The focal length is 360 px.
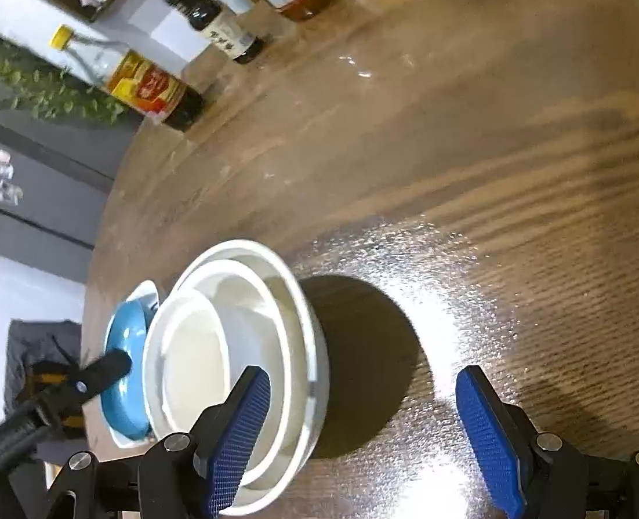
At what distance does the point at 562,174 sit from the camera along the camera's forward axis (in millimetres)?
143

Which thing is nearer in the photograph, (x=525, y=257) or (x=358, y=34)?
(x=525, y=257)

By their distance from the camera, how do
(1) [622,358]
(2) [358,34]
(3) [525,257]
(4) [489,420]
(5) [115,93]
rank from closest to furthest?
(4) [489,420] < (1) [622,358] < (3) [525,257] < (2) [358,34] < (5) [115,93]

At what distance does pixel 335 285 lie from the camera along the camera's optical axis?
209 millimetres

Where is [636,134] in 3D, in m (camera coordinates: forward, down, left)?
(0.120, -0.068, -0.158)

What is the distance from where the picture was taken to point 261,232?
26.8cm

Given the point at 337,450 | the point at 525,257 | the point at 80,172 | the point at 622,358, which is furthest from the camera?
the point at 80,172

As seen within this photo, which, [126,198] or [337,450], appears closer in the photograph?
[337,450]

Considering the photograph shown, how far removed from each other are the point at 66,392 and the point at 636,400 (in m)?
0.276

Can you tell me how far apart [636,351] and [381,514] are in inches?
5.66

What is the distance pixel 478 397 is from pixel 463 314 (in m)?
0.072

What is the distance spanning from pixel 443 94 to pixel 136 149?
2.018 ft

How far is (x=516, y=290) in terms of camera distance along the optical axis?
0.470 feet

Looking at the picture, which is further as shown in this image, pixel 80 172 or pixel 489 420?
pixel 80 172

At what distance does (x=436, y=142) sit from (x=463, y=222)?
57mm

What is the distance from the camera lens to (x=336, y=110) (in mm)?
262

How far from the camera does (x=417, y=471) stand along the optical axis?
0.471ft

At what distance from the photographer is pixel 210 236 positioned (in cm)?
31.5

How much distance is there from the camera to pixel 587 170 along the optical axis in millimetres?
135

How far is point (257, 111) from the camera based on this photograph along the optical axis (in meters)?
0.341

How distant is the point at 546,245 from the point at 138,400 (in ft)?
1.189

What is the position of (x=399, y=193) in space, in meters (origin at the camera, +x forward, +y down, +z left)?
(0.201, -0.039, -0.046)

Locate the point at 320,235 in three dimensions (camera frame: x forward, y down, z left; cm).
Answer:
(22.9, -1.5, -0.1)
